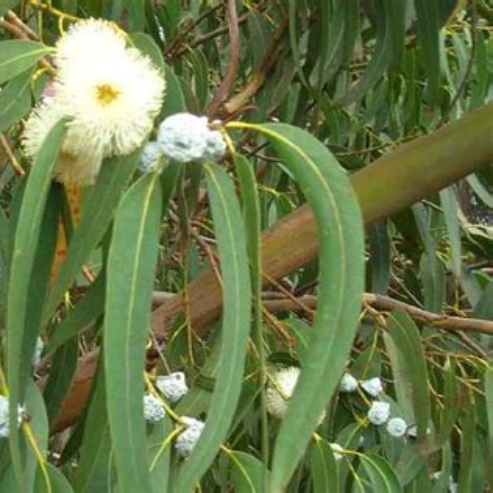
- Need depth of the spot at (329, 275) from the camera. Measure in cm. Return JSON.
- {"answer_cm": 90.6}
- How far away from the viewer does the white eucalyptus flower located at (97, 100) sit, in cm? Return JSON.
- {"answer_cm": 93.7}
- How much distance separates the camera from the drooping green leaf located at (25, 272), in cm? Return JSON.
- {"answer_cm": 90.6}
- distance from camera to the spot at (70, 170), in cm? Return JSON.
- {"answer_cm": 95.7}
- how far away is the spot at (95, 173) from the camera in this shot
Measure in cm. Return JSON.
- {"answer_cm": 94.6}
- Give me the direct distance from the drooping green leaf located at (25, 272) to the white eucalyptus flower located at (97, 100). Measure in cm. Return JSON.
- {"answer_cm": 9.8}
- Tell me the distance between the camera and the spot at (375, 181). Measure in cm. Return JSON.
- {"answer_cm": 134.3}
